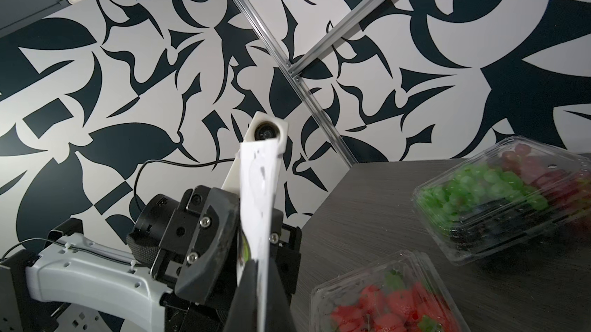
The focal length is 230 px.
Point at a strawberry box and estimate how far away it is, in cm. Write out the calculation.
Position in the image: (389, 301)
Edge pixels: (311, 296), (450, 296)
Size in pixels = 450 - 311 = 139 px
Physical size: about 20.4 cm
Depth = focal length * physical size / size in pixels = 230 * 20.4 / 139 = 33.8 cm
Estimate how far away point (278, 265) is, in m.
0.165
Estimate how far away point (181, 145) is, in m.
0.724
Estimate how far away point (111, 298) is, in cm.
25.4
